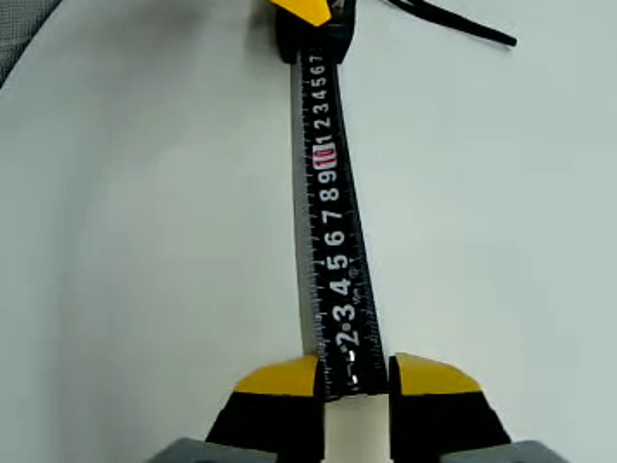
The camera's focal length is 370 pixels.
<question>Could a parallel gripper set to 5 centimeters close around the tape measure located at (341, 292)?</question>
<answer>yes</answer>
<question>distance camera the tape measure located at (341, 292)
Tell me briefly.</question>
<answer>13.0 centimeters or so.</answer>
